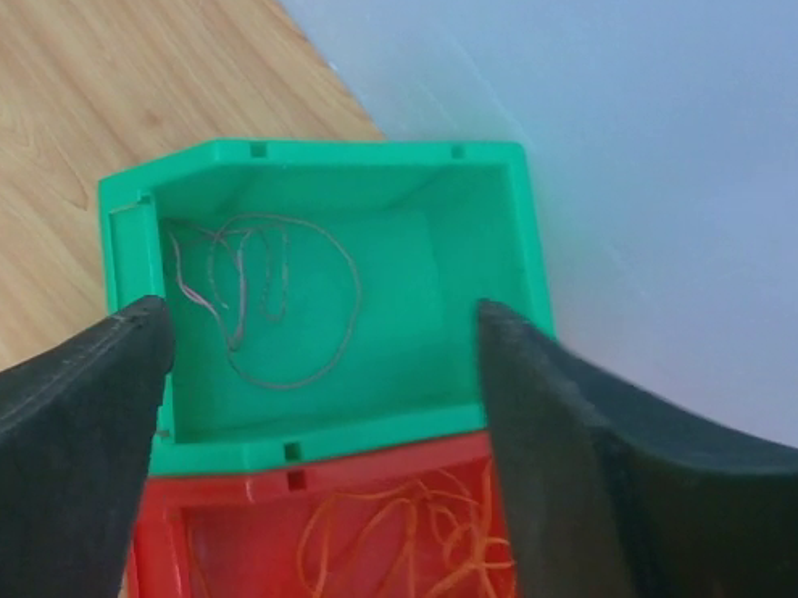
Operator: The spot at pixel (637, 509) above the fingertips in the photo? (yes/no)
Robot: No.
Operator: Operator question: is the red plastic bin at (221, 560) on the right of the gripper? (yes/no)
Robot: No.
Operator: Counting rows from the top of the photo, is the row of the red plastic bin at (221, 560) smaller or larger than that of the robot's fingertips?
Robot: Larger.
